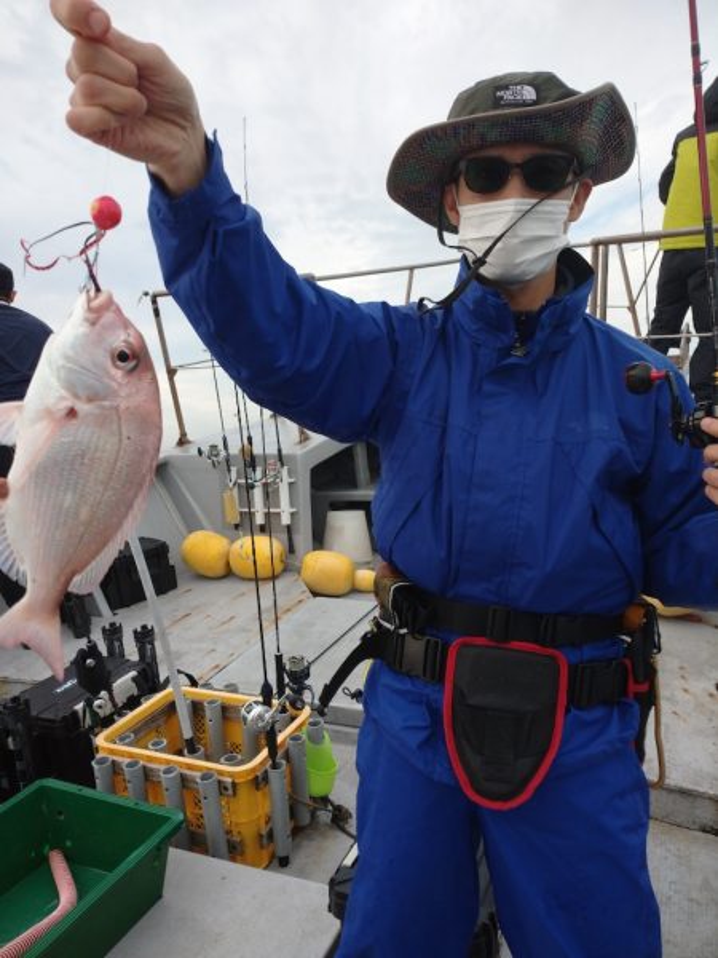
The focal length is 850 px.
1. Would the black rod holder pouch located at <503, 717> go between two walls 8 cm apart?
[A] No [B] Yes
A
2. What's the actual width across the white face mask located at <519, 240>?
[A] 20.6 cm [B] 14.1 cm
B
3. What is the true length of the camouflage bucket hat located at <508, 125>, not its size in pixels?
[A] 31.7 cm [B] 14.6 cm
A
